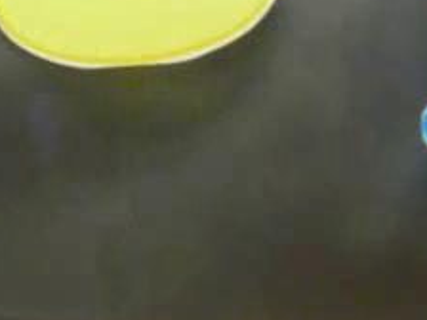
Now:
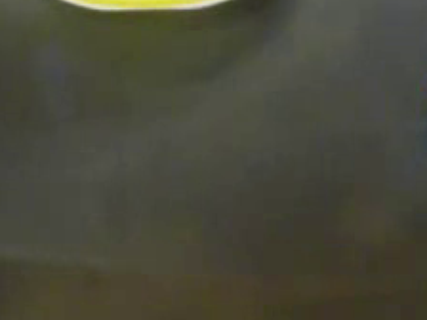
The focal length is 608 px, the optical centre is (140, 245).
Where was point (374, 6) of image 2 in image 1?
[357, 48]
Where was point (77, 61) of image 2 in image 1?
[64, 119]
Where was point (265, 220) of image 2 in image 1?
[262, 268]
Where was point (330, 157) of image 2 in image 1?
[322, 202]
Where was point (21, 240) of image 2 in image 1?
[20, 299]
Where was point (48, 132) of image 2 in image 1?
[40, 191]
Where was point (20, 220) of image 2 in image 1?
[17, 278]
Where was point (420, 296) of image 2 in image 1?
out of view
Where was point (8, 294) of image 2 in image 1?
out of view
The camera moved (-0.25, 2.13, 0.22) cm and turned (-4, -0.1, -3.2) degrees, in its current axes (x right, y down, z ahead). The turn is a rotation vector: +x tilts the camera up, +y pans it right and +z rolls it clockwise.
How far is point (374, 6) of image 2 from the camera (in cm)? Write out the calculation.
Match in image 1: (357, 48)
Lens distortion: too large to triangulate
Estimated depth ≈ 53.6 cm
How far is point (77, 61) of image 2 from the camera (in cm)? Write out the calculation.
Match in image 1: (64, 119)
Lens distortion: too large to triangulate
Estimated depth ≈ 62.2 cm
